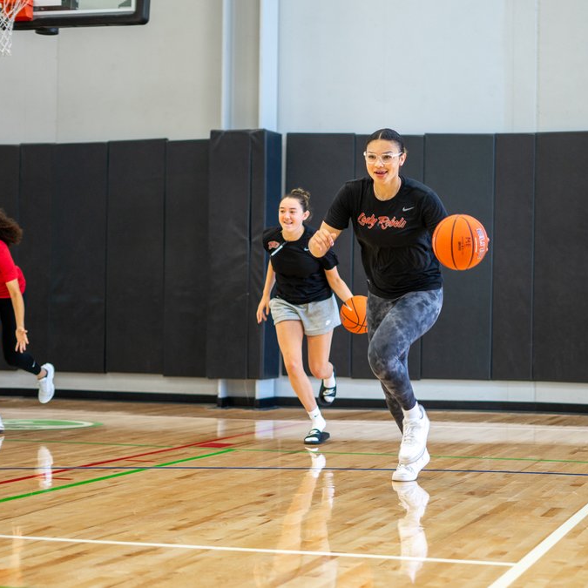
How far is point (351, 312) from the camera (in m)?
6.012
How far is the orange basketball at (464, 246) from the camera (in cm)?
465.6
